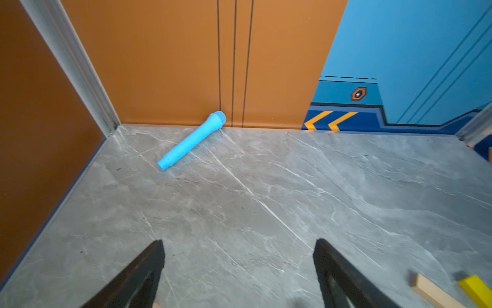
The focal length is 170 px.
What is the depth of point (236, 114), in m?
0.55
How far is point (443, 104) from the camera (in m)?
0.54
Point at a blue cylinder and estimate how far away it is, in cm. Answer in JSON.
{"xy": [214, 123], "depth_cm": 50.0}
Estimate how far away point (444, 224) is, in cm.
37.4
